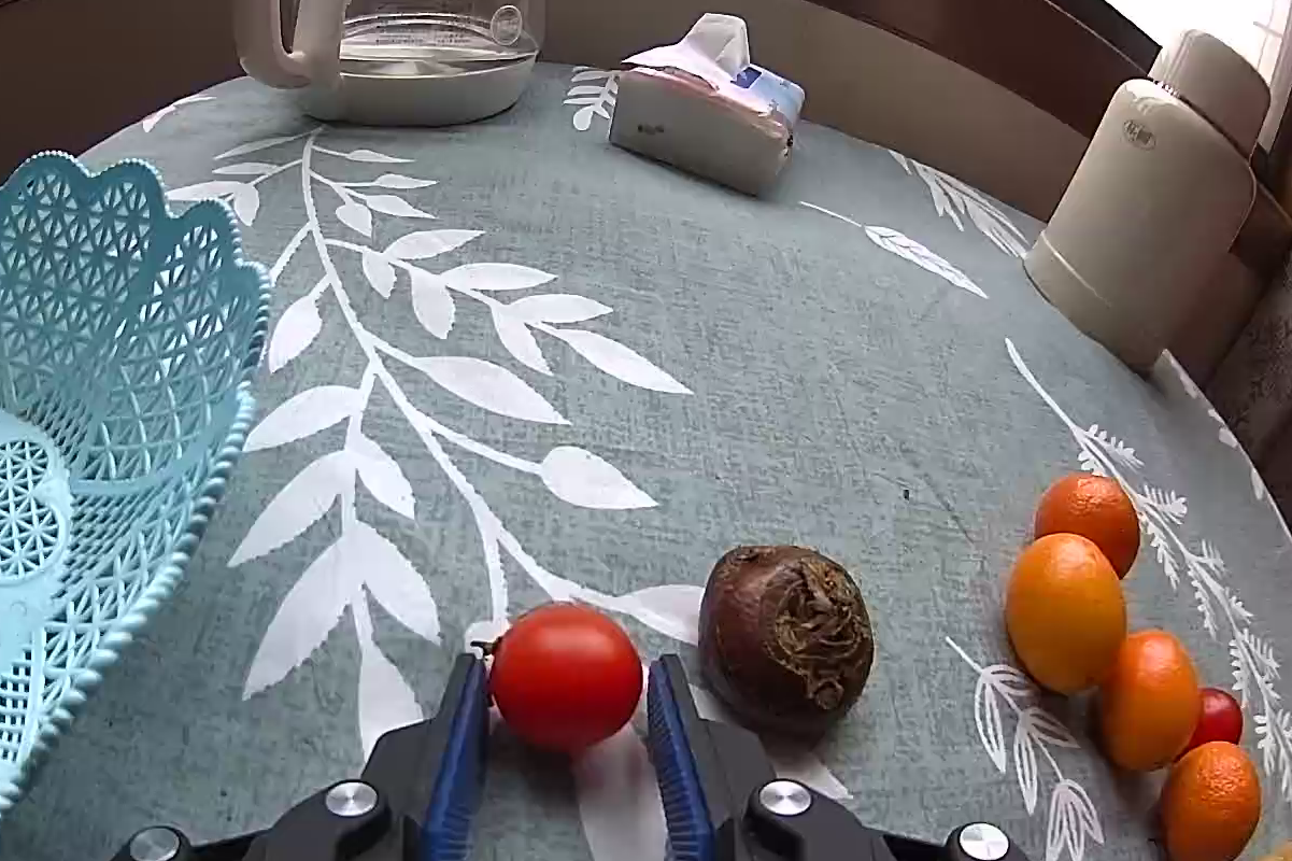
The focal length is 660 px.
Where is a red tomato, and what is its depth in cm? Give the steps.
Position in the image: (566, 675)
Opposite edges: (500, 718), (629, 639)
Apparent size = √((629 - 500)² + (718 - 639)²) = 151 px
True size ≈ 2.6 cm
Depth = focal length × true size / apparent size = 660 × 2.6 / 151 = 11.4 cm
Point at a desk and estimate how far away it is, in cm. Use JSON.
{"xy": [783, 366], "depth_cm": 20.9}
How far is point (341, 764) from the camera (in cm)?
11.0
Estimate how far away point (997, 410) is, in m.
0.224
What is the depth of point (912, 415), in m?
0.207
